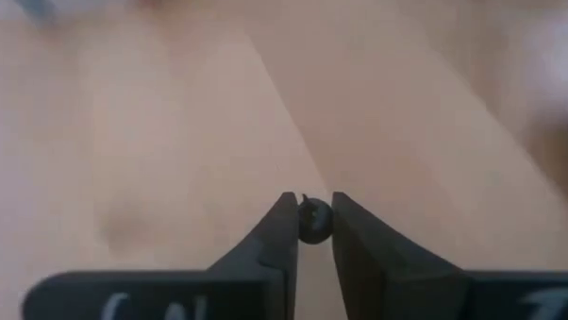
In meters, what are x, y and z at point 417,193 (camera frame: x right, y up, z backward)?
(0.058, -0.015, -0.132)

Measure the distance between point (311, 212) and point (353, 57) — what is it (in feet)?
0.351

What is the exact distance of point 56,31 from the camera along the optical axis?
191 millimetres

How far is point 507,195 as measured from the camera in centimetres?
12.9

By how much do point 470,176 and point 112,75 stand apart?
0.192 m

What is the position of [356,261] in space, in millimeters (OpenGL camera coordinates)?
(20, -28, -83)

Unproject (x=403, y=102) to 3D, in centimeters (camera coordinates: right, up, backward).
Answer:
(6.2, 3.0, -15.6)

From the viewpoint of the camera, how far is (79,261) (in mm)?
126

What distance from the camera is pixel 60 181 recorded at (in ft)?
0.471

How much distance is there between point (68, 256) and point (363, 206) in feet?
0.413

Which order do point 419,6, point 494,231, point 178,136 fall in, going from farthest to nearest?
point 419,6
point 178,136
point 494,231

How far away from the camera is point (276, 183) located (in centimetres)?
13.8

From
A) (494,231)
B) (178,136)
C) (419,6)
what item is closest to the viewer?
(494,231)

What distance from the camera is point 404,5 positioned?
19.1cm

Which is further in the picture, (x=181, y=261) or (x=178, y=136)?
(x=178, y=136)

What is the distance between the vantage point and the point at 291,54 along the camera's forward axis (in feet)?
0.576

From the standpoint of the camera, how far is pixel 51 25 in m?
0.194

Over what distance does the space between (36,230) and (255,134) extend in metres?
0.105

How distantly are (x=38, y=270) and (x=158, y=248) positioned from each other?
5.0 cm

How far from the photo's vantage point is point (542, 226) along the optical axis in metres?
0.122

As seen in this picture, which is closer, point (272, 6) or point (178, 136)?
point (178, 136)

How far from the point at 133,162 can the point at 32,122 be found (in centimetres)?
6.4
